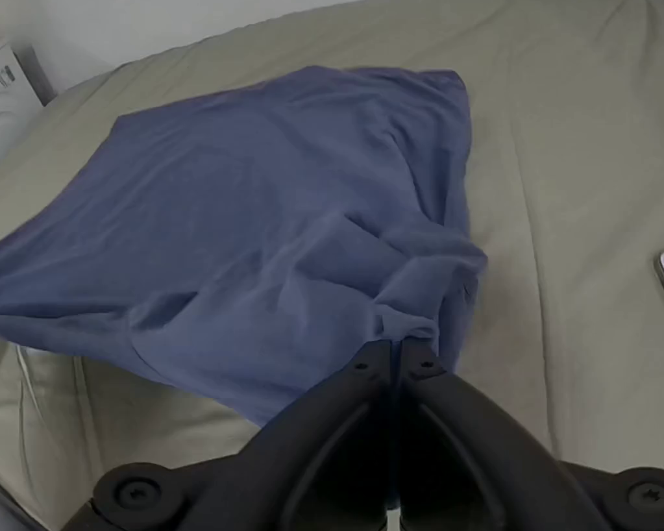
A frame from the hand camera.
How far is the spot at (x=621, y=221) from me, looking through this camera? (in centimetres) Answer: 24.8 cm.
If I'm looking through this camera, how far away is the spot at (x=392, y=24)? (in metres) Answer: 0.590 m.
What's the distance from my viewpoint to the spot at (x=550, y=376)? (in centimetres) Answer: 21.4 cm.
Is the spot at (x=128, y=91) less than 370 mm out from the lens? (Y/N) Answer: N.
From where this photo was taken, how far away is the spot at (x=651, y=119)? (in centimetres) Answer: 28.1 cm.
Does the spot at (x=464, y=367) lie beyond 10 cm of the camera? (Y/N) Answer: Y.
